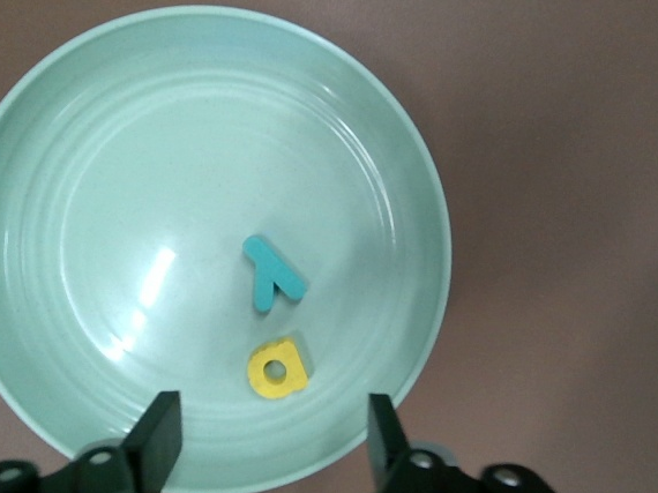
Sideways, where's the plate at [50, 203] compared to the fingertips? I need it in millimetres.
left 98
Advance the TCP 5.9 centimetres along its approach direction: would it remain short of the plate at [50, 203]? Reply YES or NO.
NO
